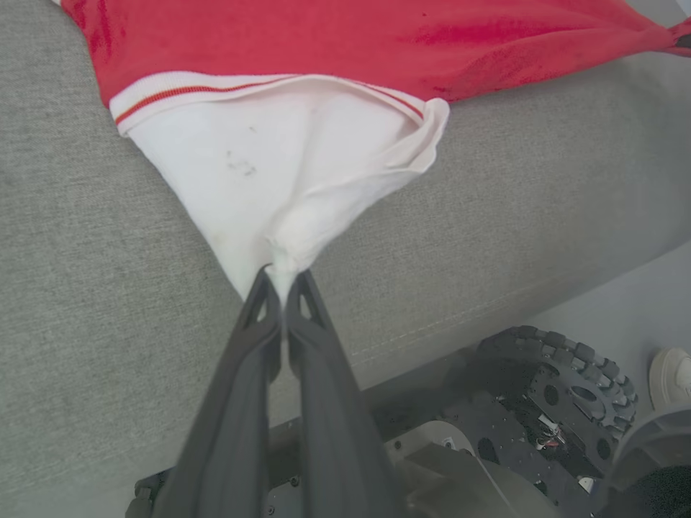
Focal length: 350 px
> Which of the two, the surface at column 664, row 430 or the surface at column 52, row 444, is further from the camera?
the surface at column 664, row 430
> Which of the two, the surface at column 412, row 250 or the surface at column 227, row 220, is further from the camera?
the surface at column 412, row 250
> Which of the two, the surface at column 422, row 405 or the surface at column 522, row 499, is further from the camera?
the surface at column 422, row 405
